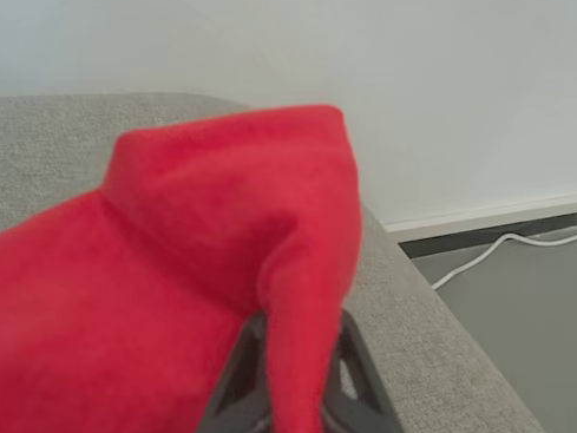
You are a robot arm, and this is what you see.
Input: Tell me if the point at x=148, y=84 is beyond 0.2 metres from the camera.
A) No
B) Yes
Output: B) Yes
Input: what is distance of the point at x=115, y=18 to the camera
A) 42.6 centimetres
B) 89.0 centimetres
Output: A) 42.6 centimetres
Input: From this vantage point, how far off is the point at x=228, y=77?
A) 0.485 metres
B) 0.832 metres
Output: A) 0.485 metres
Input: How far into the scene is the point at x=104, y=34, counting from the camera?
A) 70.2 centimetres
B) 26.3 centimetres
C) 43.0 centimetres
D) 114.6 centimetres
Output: C) 43.0 centimetres
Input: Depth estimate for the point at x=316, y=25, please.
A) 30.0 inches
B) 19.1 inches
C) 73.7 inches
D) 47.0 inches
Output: B) 19.1 inches
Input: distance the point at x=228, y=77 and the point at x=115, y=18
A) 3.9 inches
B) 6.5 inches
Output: A) 3.9 inches
